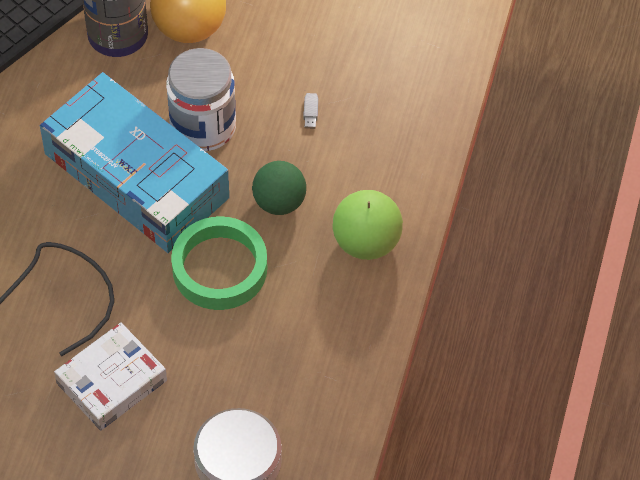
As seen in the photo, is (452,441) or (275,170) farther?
(452,441)

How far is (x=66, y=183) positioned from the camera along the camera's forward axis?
2237 millimetres

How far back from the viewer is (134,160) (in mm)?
2186

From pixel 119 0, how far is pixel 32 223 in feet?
0.835

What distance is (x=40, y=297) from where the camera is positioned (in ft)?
7.100

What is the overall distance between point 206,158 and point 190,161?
0.017 meters

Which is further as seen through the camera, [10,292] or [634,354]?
[634,354]

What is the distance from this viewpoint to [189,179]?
2.174 metres

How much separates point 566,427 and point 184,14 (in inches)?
27.19

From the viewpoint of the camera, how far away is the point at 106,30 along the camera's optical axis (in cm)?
228.4

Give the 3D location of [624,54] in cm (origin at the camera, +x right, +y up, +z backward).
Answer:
(45.0, 27.4, -312.2)

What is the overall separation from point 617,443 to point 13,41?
0.997 m

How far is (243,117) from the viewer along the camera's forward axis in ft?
7.491

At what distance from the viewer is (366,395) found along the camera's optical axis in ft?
6.919

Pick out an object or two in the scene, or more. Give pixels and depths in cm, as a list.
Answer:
- box (110, 376): 208.7 cm

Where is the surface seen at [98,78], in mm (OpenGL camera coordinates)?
(-235, 171, -2239)

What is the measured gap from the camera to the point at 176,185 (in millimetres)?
2170

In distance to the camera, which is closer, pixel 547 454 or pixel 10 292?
pixel 10 292
